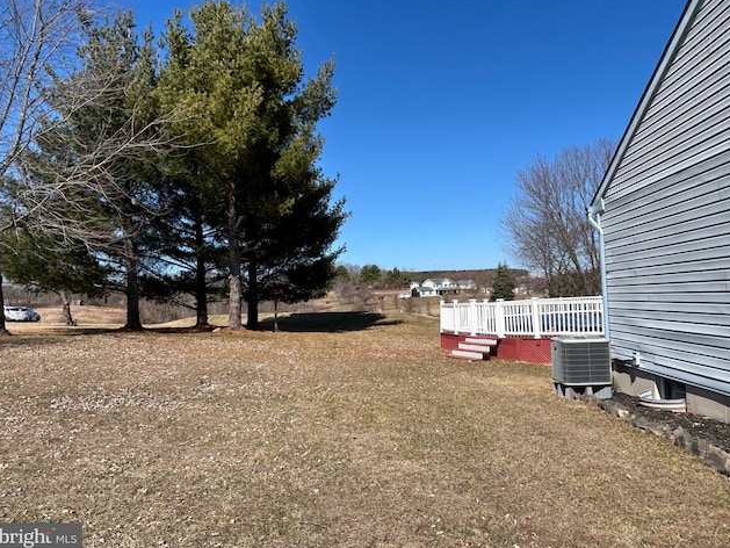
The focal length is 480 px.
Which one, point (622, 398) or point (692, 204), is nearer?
point (692, 204)

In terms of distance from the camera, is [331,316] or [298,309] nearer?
[331,316]

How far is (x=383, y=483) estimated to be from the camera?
375 cm

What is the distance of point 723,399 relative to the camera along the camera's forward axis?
5296 millimetres

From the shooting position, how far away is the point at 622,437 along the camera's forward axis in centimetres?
495

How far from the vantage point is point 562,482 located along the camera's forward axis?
12.3ft

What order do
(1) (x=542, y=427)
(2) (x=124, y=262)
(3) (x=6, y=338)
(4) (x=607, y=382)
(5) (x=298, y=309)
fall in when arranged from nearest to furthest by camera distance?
(1) (x=542, y=427) → (4) (x=607, y=382) → (3) (x=6, y=338) → (2) (x=124, y=262) → (5) (x=298, y=309)

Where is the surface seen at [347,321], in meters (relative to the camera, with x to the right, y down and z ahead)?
(-0.85, 2.28, 23.32)

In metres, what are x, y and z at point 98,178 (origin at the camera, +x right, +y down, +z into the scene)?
(-6.20, -2.22, 11.16)

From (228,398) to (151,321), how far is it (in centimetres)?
3873

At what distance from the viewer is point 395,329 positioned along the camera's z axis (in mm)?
19458

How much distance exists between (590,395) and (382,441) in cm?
348

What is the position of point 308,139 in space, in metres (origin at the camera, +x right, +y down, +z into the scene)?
(-1.99, -4.68, 16.82)

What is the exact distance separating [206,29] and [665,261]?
13.9 meters

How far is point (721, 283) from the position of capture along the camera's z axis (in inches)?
207

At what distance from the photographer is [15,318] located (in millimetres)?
32316

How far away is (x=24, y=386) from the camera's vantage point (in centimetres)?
677

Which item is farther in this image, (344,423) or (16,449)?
(344,423)

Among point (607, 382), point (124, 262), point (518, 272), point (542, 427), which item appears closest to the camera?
point (542, 427)

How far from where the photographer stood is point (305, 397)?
6602 millimetres

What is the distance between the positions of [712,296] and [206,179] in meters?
12.8

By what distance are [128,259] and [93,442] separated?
41.7 ft

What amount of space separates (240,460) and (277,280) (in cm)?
1595
